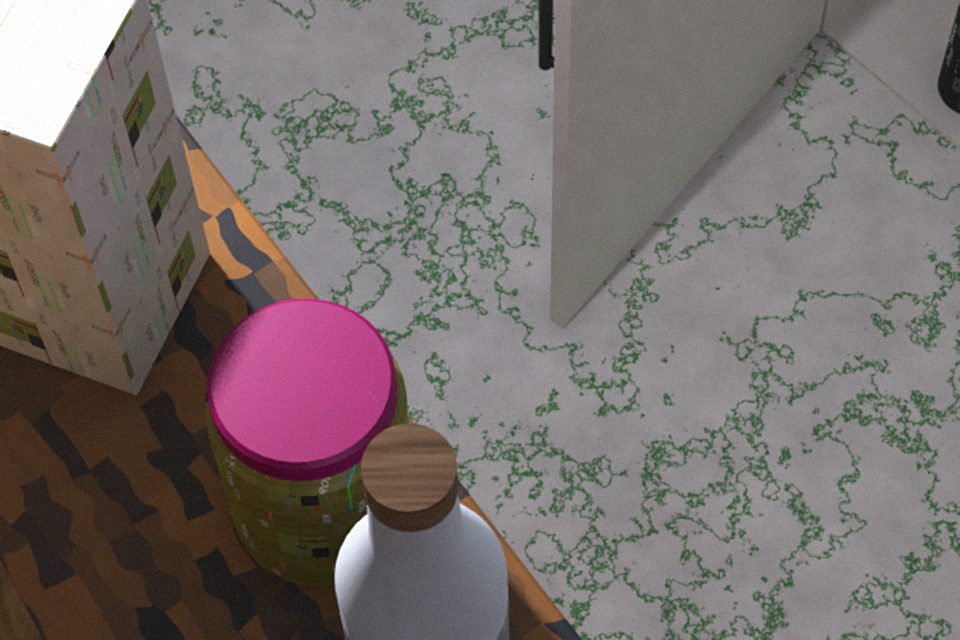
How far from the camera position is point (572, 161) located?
184.3 centimetres

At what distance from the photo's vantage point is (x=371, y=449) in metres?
0.74

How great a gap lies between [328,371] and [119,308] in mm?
116

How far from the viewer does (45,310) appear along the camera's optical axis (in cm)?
96.6

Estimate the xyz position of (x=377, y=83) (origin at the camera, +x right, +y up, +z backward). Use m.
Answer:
(-0.096, 0.220, -2.208)

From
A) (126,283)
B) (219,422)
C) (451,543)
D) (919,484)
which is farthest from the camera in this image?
(919,484)

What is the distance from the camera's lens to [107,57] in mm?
852

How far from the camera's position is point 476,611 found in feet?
2.64

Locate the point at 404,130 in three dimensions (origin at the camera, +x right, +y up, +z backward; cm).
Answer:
(-7.0, 17.5, -218.4)

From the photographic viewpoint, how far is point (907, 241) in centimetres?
212.0

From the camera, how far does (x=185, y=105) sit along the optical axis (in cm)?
220.1

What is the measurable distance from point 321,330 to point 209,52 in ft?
4.52

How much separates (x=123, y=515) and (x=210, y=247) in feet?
0.43

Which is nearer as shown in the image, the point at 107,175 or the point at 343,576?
the point at 343,576

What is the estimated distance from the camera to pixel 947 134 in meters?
2.16

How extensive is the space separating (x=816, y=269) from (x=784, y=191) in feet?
0.28
